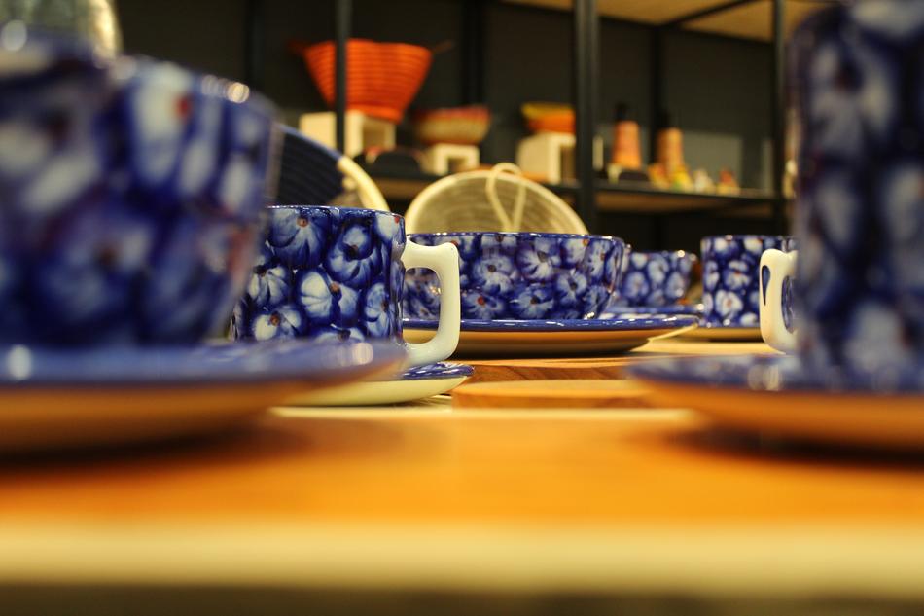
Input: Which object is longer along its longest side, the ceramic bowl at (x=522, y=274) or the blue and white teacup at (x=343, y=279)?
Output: the ceramic bowl
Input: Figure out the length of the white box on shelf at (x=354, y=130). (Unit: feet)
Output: 0.5 feet
